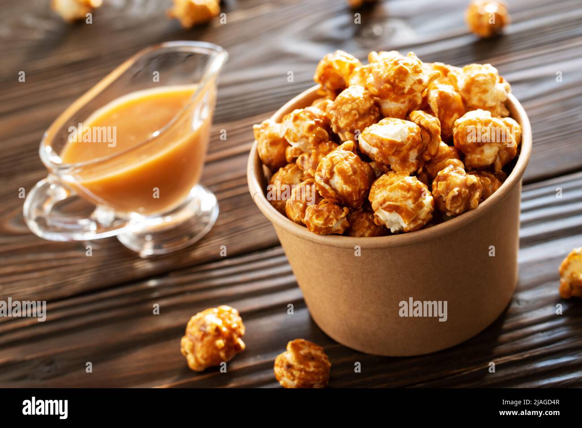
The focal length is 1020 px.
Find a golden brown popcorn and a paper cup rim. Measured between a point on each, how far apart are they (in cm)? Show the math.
Golden brown popcorn: pixel (397, 82), depth ≈ 39.8 cm
Paper cup rim: pixel (400, 236), depth ≈ 38.3 cm
Gap across the image ≈ 6.0 cm
Depth gap = 39.8 − 38.3 = 1.5 cm
Straight-line distance = √(gap across the image² + depth gap²) = √(6.0² + 1.5²) = 6.2 cm
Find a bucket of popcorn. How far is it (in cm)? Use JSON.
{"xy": [396, 197], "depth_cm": 37.9}
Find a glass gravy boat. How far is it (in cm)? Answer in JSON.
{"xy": [141, 168], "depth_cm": 51.5}
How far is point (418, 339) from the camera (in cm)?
42.8
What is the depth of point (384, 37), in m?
0.653
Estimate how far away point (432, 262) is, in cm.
39.8
